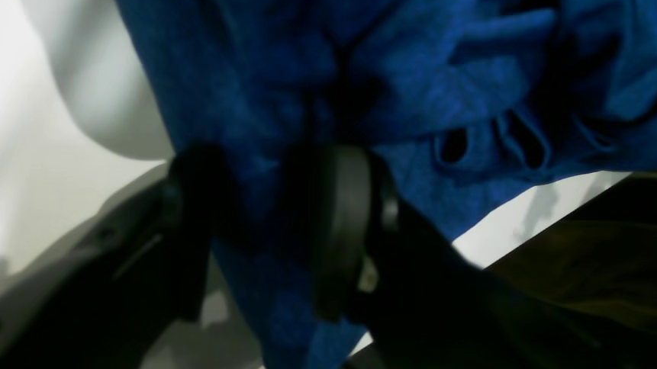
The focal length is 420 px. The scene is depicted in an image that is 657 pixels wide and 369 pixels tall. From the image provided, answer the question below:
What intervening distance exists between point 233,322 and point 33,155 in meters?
0.082

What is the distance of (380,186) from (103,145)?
74mm

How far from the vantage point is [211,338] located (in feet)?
0.446

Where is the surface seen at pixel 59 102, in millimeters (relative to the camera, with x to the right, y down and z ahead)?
(-68, -21, 98)

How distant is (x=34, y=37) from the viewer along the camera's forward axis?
0.305 ft

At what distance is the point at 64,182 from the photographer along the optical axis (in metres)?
0.101

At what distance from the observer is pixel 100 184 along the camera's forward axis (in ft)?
0.351

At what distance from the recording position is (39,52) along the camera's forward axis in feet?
0.308

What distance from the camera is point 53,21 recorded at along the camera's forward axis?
95 mm

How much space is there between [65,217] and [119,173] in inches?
0.72

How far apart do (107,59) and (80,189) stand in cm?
3.5

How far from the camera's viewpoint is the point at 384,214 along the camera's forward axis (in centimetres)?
8.8

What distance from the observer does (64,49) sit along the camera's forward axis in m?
0.097

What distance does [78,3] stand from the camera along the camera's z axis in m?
0.098

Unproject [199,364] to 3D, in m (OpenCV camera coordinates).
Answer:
(-0.044, 0.061, 0.135)

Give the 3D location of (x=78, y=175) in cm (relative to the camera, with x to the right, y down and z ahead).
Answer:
(-6.7, -0.2, 10.3)
